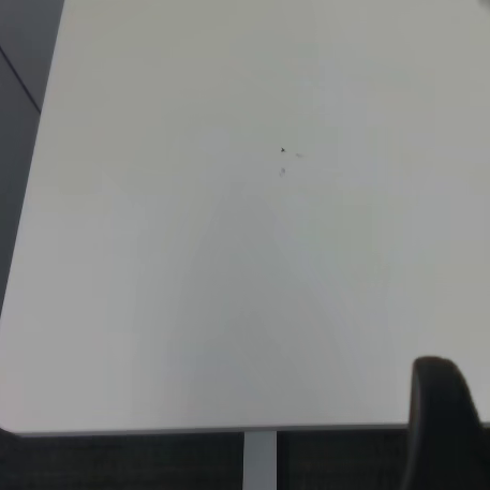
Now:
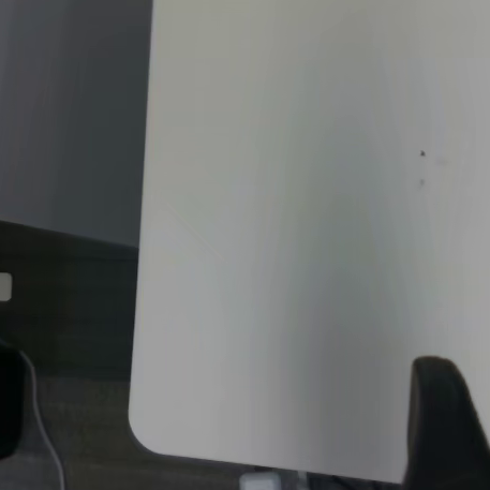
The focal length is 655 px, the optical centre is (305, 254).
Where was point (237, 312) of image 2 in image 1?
[119, 286]
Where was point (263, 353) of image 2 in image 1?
[143, 321]
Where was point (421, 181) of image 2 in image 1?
[290, 171]
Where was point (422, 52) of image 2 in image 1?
[287, 81]
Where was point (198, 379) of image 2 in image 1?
[74, 351]
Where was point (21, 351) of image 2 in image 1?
out of view
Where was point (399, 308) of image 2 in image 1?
[274, 270]
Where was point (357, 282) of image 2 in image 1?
[235, 252]
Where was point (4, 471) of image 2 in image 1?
out of view
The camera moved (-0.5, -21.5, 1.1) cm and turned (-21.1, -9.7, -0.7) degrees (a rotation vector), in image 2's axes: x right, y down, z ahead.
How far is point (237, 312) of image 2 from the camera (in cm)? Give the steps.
Same point in image 1: (119, 286)
Lens distortion: small
Without the rotation = (119, 286) rotated by (21.1, 9.7, 0.7) degrees = (230, 38)
Shift in y = 38 - 312 = -274 px
Pixels from centre = 38 - 254 = -216 px
Depth = (focal length * move down - pixels from centre * move ahead) / shift = (655 * (-21.5) - (-216) * 1.1) / (-274) = (-14082.5 - (-237.6)) / (-274) = -13844.9 / (-274) = 50.5 cm
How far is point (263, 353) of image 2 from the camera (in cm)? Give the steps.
Same point in image 1: (143, 321)
Lens distortion: small
Without the rotation = (143, 321) rotated by (21.1, 9.7, 0.7) degrees = (256, 75)
Shift in y = 75 - 353 = -278 px
Pixels from centre = 75 - 254 = -179 px
Depth = (focal length * move down - pixels from centre * move ahead) / shift = (655 * (-21.5) - (-179) * 1.1) / (-278) = (-14082.5 - (-196.9)) / (-278) = -13885.6 / (-278) = 49.9 cm
